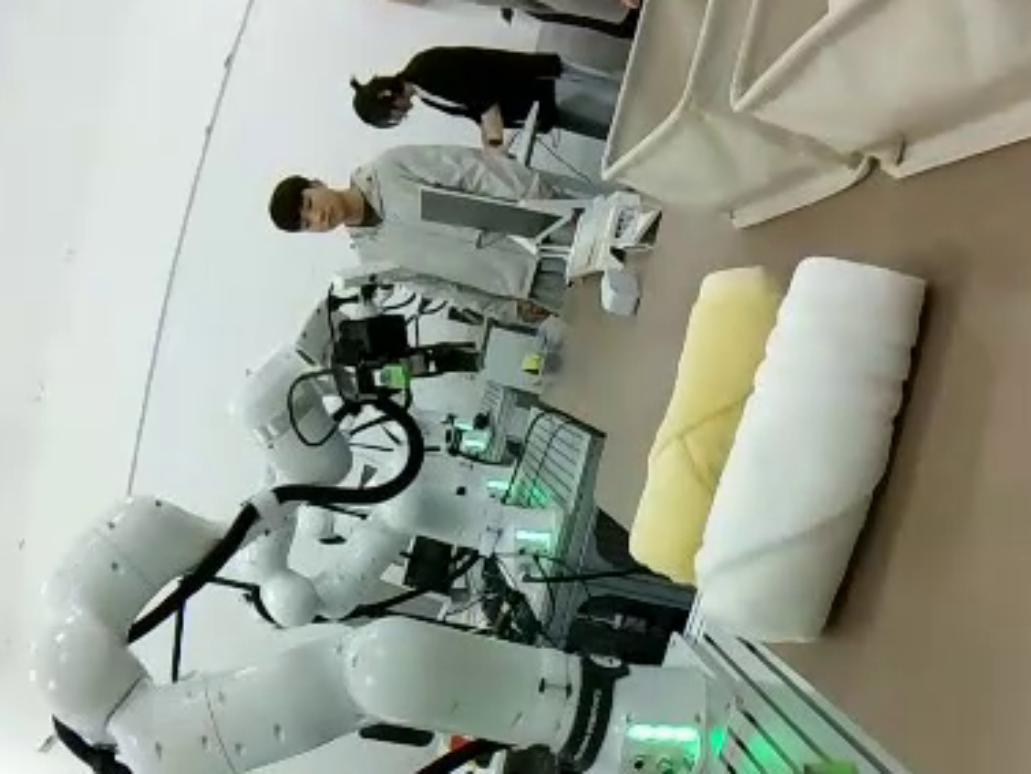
Input: Up or down in the image: which way must the white towel at (805, 469) move to reach the yellow towel at (731, 324)?
Output: Up.
Input: Is the width of the white towel at (805, 469) shorter than 12 cm? (Y/N)
Output: Y.
